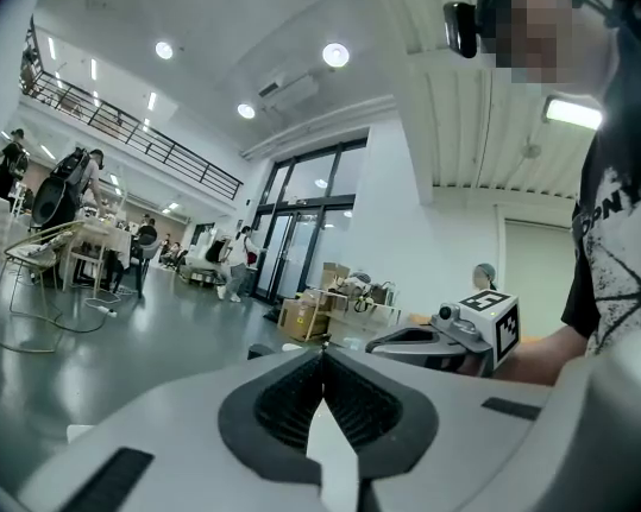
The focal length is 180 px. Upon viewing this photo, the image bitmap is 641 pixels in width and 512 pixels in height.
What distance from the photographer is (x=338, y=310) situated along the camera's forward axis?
2.548 metres

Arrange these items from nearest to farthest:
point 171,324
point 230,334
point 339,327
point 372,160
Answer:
point 171,324 → point 230,334 → point 339,327 → point 372,160

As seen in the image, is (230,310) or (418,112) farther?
(230,310)

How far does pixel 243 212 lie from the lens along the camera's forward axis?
5.329 m

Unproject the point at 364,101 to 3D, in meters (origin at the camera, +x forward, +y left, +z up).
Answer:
(3.272, -0.976, 3.471)

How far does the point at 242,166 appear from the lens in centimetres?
592.0

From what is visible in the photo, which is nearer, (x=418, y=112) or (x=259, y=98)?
(x=418, y=112)

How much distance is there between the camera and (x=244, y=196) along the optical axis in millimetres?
5580

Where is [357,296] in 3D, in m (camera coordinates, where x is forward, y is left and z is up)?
(1.942, -0.408, -0.448)

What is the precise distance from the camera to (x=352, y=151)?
4.046 m

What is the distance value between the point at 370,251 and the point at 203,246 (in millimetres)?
5357

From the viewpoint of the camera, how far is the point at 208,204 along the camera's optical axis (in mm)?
5107

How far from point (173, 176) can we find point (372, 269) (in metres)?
5.686

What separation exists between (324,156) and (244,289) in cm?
417.2

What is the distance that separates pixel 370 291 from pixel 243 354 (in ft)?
4.694

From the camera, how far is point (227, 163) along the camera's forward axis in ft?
17.945

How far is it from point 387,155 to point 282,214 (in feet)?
9.569

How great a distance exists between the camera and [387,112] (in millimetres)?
3334

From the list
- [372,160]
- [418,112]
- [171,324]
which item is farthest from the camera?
[372,160]

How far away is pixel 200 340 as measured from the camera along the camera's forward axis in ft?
4.697

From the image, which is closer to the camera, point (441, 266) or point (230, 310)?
point (441, 266)

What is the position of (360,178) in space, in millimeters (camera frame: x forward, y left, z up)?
(3253, -768, 1480)

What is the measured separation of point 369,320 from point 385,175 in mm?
2468
